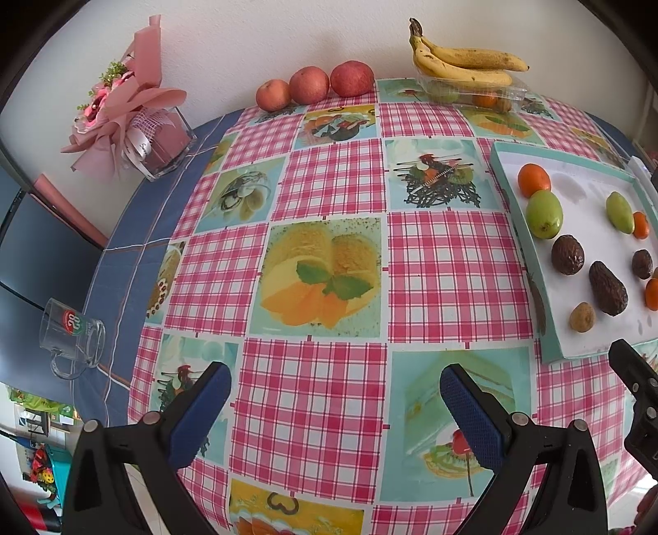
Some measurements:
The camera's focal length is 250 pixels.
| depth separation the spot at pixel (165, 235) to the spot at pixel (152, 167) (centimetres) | 8 |
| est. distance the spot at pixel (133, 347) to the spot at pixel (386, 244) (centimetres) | 33 |
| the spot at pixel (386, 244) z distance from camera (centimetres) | 22 |
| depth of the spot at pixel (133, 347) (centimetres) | 25 |
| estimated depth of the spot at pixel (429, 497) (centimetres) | 12 |
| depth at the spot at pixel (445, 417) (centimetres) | 15 |
